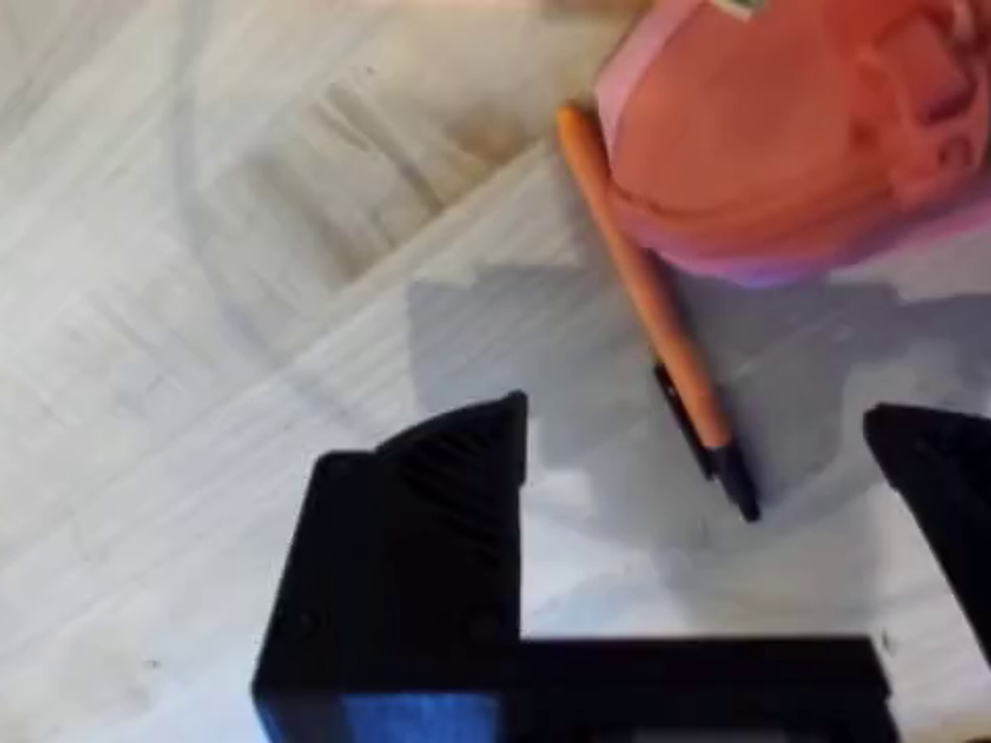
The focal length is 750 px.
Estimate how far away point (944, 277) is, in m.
0.225
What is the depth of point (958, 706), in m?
0.290
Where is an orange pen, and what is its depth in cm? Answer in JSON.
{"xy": [657, 341], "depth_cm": 23.1}
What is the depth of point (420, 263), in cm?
23.2
